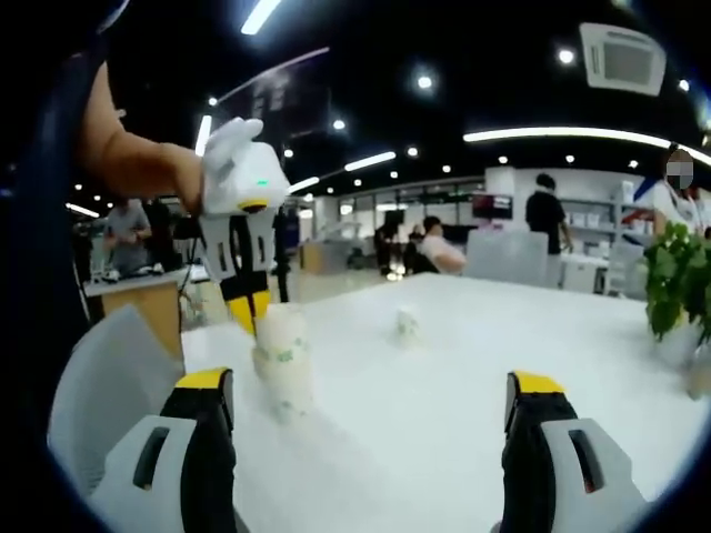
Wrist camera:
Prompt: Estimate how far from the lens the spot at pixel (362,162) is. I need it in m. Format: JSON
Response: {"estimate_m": 4.699}

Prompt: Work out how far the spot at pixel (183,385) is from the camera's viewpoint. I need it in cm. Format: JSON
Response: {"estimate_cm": 7.0}

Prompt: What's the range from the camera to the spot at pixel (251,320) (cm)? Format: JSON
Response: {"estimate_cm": 21.7}

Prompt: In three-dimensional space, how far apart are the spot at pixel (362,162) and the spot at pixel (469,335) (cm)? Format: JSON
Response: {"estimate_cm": 488.4}

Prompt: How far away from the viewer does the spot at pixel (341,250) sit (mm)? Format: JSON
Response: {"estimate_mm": 5582}

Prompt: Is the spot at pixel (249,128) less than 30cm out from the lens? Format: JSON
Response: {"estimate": true}

